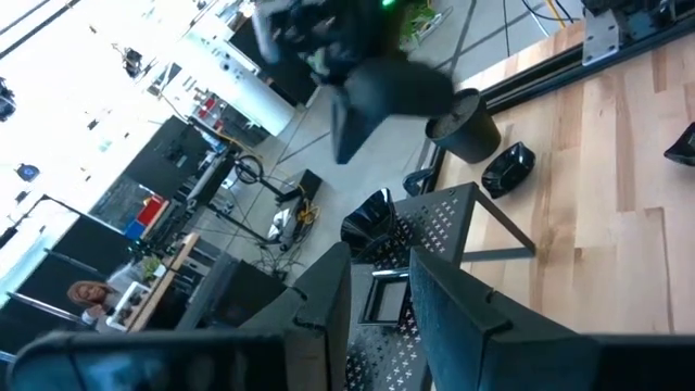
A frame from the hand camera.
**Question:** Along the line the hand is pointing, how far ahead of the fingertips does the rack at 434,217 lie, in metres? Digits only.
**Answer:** 0.286

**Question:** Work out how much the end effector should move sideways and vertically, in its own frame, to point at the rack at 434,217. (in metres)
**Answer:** 0.088 to the right / 0.107 down

